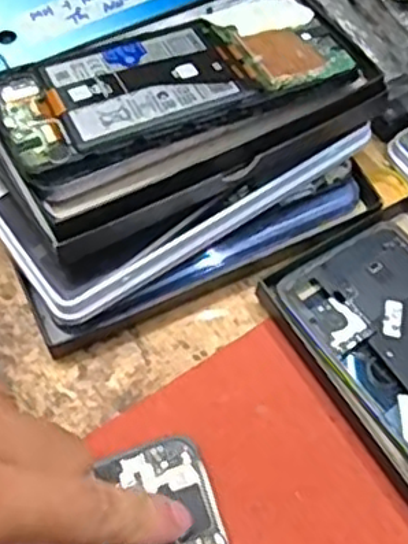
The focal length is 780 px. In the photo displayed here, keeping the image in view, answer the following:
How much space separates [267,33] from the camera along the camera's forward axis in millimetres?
371

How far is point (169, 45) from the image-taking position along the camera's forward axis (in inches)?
14.37

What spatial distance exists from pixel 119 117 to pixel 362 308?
0.456 feet

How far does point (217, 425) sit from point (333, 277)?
86 millimetres

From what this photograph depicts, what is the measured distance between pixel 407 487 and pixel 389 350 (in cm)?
5.6

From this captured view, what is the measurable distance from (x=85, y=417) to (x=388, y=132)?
210mm

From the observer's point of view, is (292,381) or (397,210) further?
(397,210)

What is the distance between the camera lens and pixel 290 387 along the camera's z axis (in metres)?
0.350

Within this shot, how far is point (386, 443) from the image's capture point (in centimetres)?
33.6

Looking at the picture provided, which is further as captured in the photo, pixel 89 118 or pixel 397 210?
pixel 397 210

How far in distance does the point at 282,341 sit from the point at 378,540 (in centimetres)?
8.9

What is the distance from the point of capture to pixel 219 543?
31.6 cm

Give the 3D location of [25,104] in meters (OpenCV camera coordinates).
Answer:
(-0.080, -0.075, 0.347)

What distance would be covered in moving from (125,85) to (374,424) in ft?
0.601

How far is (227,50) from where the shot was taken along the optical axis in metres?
0.361

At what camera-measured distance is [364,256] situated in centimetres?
37.2

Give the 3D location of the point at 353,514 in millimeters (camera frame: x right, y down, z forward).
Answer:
(61, 96, 328)

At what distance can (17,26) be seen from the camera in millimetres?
407

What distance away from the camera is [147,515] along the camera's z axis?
285mm

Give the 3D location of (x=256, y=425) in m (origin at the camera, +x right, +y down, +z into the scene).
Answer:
(0.023, 0.063, 0.342)
